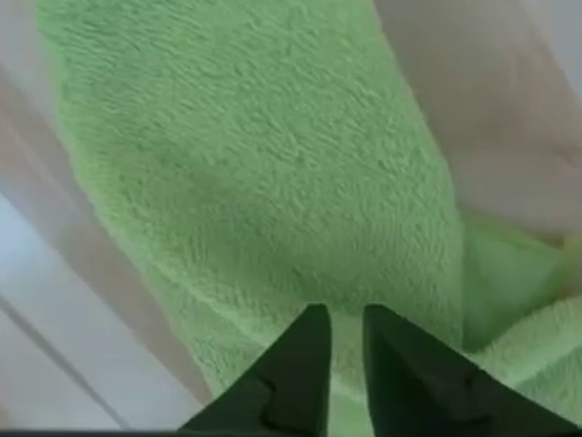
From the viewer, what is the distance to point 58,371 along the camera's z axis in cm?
22.6

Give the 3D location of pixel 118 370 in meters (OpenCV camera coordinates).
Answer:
(-0.073, 0.064, 0.219)

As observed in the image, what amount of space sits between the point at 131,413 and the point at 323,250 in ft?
0.455

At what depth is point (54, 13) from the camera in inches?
5.13

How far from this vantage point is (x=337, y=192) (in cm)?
13.8

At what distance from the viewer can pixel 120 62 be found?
13.2 cm

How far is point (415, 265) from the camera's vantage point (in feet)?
0.470

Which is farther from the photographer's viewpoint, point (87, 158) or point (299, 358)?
point (87, 158)

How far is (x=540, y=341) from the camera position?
155 mm

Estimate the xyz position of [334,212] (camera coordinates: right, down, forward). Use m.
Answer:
(0.012, -0.002, 0.139)

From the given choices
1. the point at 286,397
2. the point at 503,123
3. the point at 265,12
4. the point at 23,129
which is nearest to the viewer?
the point at 286,397

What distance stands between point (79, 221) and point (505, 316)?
0.502 ft

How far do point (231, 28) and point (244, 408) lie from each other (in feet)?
0.313

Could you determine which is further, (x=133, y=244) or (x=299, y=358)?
(x=133, y=244)

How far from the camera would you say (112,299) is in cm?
20.5

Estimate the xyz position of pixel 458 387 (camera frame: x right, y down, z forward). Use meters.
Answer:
(0.022, 0.022, 0.067)

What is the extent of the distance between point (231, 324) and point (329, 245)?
0.120 feet

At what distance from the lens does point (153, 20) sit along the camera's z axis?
0.421 feet

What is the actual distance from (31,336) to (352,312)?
0.149 metres

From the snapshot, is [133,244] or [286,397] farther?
[133,244]

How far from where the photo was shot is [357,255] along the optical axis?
0.143m

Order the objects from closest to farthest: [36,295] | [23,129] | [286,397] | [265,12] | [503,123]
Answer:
[286,397], [265,12], [503,123], [23,129], [36,295]

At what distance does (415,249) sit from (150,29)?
0.088m
